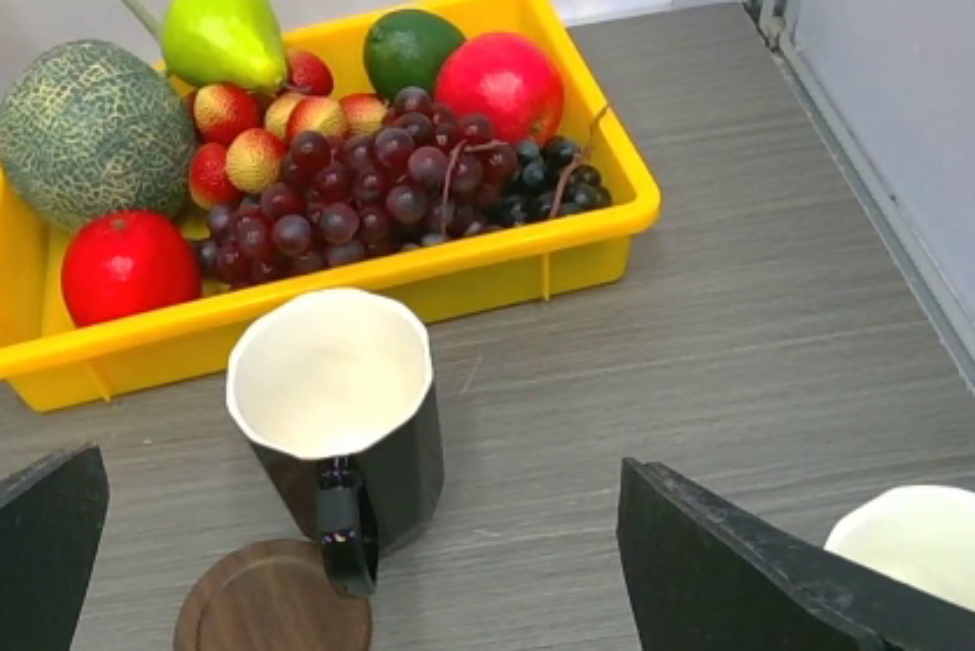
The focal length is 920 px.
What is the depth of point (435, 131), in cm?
47.5
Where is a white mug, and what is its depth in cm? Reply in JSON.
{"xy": [945, 542], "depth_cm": 29.0}
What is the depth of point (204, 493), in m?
0.466
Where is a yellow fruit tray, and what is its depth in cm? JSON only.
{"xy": [3, 351], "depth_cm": 46.5}
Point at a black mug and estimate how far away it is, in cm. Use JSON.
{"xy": [330, 390], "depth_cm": 38.4}
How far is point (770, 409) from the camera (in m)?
0.448
